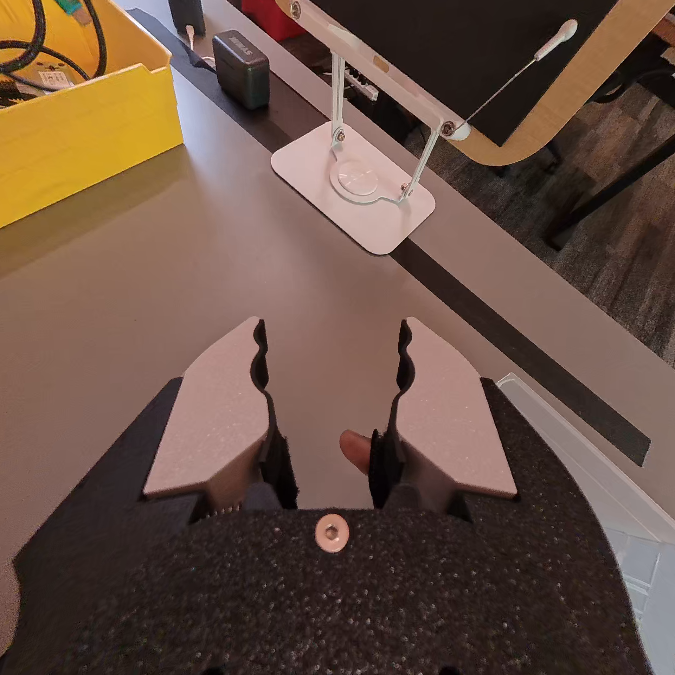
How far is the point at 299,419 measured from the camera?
0.997 ft

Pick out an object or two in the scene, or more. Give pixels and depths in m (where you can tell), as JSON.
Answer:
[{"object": "clear lid", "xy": [602, 493]}, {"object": "white tablet stand", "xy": [352, 197], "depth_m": 0.414}, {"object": "yellow bin", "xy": [84, 135], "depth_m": 0.298}, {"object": "dark box", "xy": [243, 69], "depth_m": 0.389}]

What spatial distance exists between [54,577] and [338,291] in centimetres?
33.8

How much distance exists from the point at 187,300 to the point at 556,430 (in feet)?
1.304

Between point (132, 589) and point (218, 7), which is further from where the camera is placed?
point (218, 7)

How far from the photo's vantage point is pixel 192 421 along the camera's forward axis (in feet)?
0.246

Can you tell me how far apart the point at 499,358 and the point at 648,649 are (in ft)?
0.881

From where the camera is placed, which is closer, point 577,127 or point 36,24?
point 36,24

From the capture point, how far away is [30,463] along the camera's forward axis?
0.247 meters

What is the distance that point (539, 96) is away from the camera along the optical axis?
9.00 inches

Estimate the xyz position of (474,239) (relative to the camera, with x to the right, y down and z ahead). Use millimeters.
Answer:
(215, -154, 446)

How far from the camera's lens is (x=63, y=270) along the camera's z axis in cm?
30.6

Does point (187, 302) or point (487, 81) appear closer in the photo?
point (487, 81)

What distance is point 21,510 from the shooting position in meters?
0.235

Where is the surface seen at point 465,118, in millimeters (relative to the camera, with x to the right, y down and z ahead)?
(117, -200, 259)

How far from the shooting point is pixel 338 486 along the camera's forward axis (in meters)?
0.290

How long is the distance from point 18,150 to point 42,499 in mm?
319

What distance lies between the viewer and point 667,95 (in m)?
0.941
